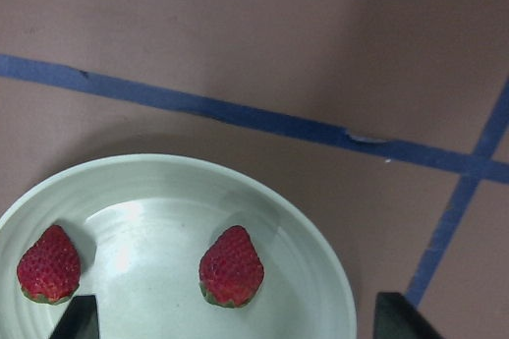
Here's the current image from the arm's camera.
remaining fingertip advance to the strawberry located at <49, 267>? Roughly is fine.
6 cm or so.

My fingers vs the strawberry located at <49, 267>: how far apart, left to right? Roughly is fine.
Something like 9 cm to the left.

